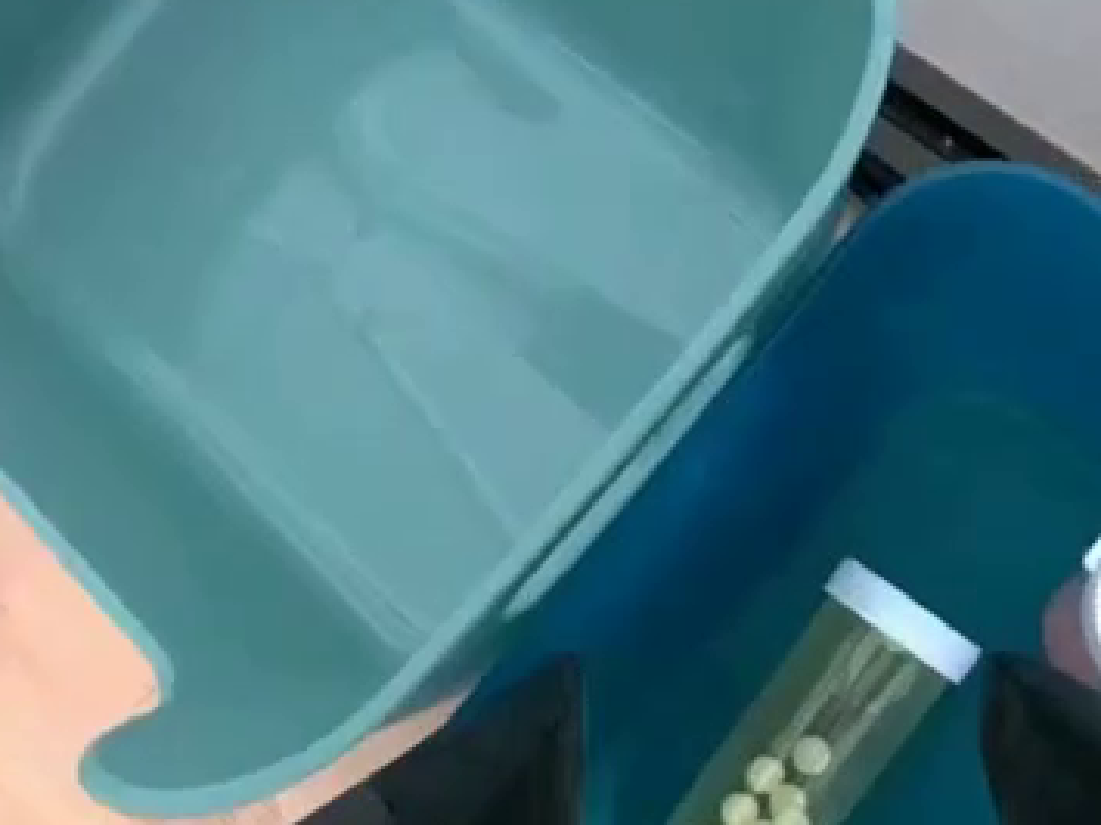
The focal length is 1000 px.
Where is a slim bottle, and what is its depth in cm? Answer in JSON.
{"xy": [876, 659], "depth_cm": 15.6}
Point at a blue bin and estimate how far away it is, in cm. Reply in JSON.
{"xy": [1012, 376], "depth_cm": 17.1}
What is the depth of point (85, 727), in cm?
20.9
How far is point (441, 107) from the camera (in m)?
0.209
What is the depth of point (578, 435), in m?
0.193
